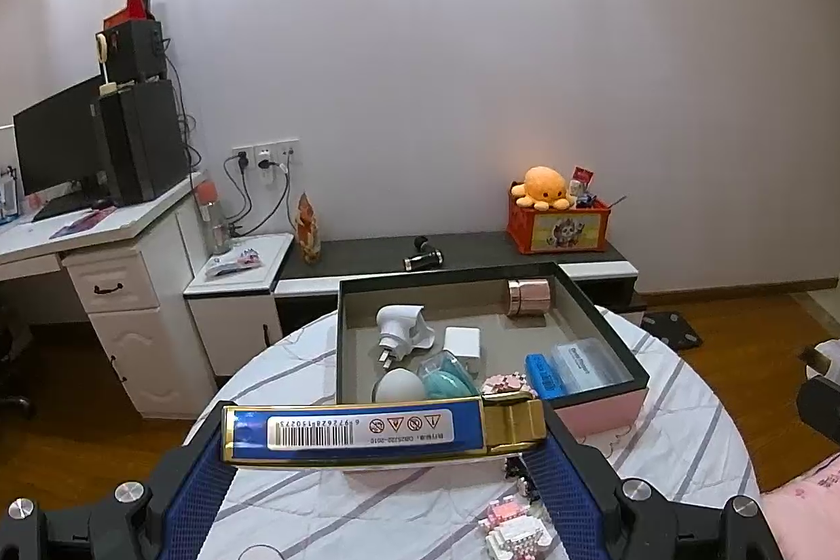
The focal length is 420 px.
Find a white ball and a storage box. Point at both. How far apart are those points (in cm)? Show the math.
White ball: pixel (397, 387), depth ≈ 32.7 cm
Storage box: pixel (465, 298), depth ≈ 51.9 cm
Offset in the image plane ≈ 11.6 cm
Depth offset = 51.9 - 32.7 = 19.2 cm
Distance = √(offset in the image plane² + depth offset²) = √(11.6² + 19.2²) = 22.4 cm
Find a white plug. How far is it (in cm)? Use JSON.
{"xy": [405, 332], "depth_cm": 43.7}
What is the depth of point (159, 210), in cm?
108.7
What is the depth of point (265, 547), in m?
0.267
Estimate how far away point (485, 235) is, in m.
1.481
